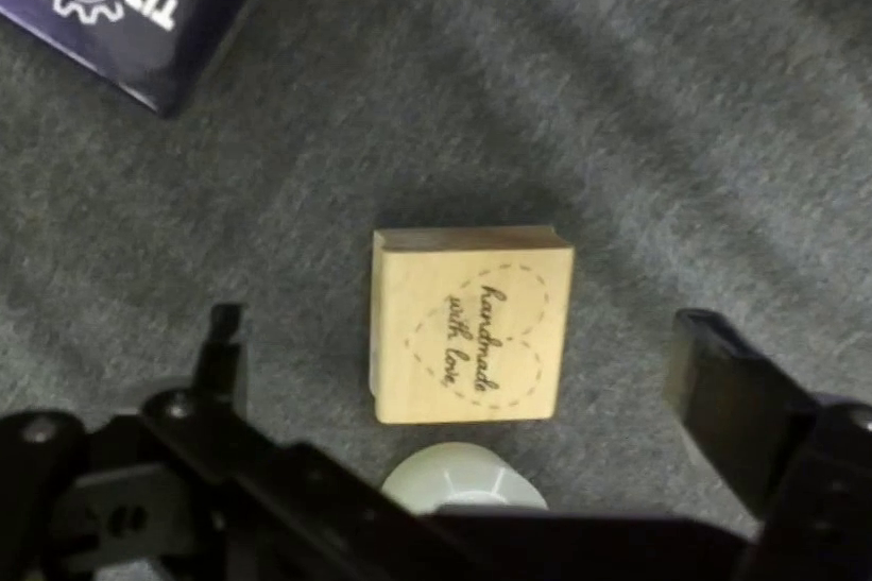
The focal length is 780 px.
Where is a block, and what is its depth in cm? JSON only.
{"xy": [472, 330], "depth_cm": 20.1}
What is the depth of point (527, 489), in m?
0.235
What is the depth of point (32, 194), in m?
0.210
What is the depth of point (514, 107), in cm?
20.7
